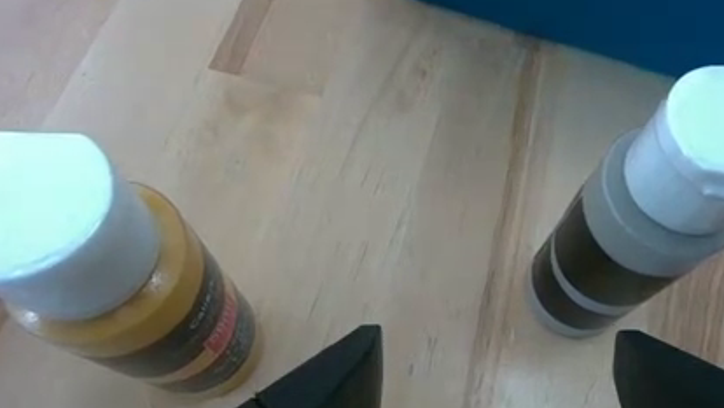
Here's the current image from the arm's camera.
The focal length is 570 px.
Q: Distance and direction, both horizontal and vertical, from the gripper's aim to the ochre bottle at <114, 282>?
A: left by 6.6 cm and up by 1.8 cm
B: right by 6.6 cm and up by 1.8 cm
A: A: left by 6.6 cm and up by 1.8 cm
